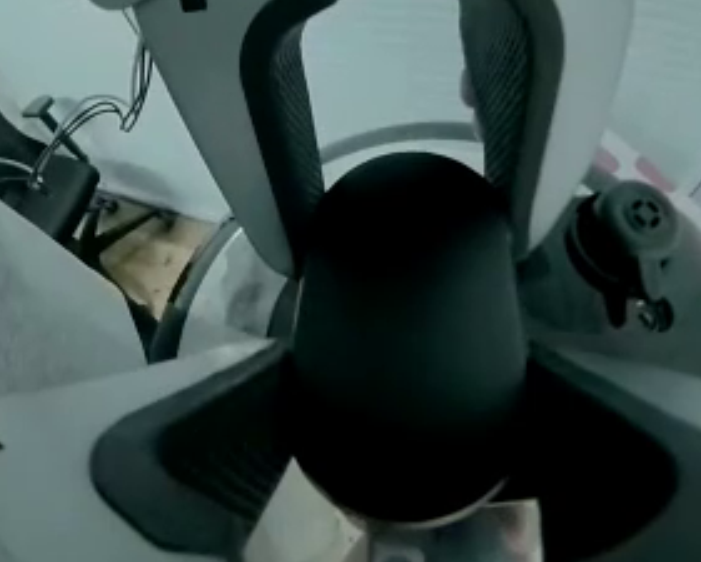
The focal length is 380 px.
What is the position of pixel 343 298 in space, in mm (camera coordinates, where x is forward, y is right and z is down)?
(95, -2, 4)

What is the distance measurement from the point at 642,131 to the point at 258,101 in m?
0.608

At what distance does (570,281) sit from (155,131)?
47.71 inches

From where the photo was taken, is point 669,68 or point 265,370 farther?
point 669,68

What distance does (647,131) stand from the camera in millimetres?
439

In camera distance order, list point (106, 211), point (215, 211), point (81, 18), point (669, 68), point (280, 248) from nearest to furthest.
point (280, 248) < point (669, 68) < point (81, 18) < point (215, 211) < point (106, 211)

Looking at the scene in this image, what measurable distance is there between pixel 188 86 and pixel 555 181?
10.8cm

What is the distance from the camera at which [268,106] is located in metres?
0.095

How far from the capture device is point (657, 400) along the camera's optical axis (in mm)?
52

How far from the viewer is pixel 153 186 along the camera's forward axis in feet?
4.661

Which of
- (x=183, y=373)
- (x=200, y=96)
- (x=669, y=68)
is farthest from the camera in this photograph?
(x=669, y=68)

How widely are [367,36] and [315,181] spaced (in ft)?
1.458

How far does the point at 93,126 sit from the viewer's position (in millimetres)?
1124

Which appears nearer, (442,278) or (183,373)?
(183,373)

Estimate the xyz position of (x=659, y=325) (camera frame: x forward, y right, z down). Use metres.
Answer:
(0.094, 0.090, 0.019)

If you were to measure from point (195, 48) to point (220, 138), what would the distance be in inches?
1.01

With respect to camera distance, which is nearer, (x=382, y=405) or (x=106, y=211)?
(x=382, y=405)

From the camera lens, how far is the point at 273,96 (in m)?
0.094

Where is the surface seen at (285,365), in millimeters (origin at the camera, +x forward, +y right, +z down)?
(90, -15, 20)

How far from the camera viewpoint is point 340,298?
0.096 m

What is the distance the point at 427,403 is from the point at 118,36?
0.994 metres

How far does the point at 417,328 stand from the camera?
0.088 metres

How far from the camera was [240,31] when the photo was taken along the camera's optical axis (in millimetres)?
78
